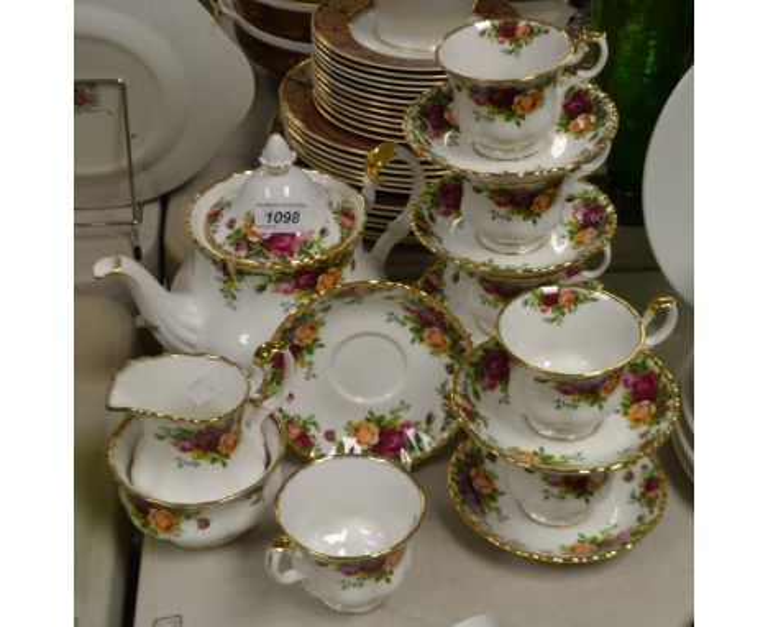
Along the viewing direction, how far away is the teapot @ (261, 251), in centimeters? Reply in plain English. From the viewpoint of this photo, the teapot @ (261, 251) is 122.5 cm away.
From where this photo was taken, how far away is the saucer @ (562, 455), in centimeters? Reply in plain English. The depth of the saucer @ (562, 455) is 114.9 cm.
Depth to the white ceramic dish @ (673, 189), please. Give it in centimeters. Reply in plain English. The white ceramic dish @ (673, 189) appears at a camera distance of 127.5 cm.
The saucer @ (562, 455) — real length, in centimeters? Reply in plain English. The real-world length of the saucer @ (562, 455) comes to approximately 14.5 cm.
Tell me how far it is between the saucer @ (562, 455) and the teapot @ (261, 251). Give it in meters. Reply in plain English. Going straight from the saucer @ (562, 455) to the teapot @ (261, 251) covers 0.250 m.
